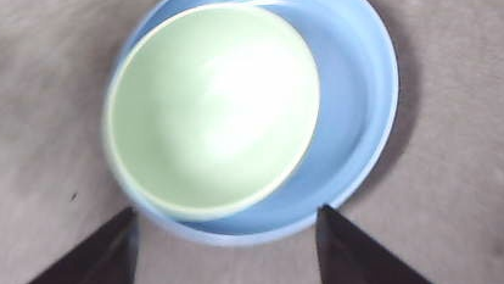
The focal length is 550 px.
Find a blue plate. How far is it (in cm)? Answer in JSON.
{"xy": [348, 39], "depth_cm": 37.3}
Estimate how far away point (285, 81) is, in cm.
35.7
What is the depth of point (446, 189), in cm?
32.2
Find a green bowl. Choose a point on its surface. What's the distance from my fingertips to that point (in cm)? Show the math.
Where the fingertips would meet: pixel (228, 225), depth ≈ 12.3 cm
Green bowl: pixel (212, 100), depth ≈ 38.4 cm
Ahead = object depth - fingertip depth = 38.4 - 12.3 = 26.1 cm
Right of the fingertips ≈ -0.9 cm
Down from the fingertips ≈ -2.5 cm
Straight-line distance = √(ahead² + right² + down²) = √(26.1² + (-0.9)² + (-2.5)²) = 26.2 cm
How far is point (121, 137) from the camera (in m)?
0.35
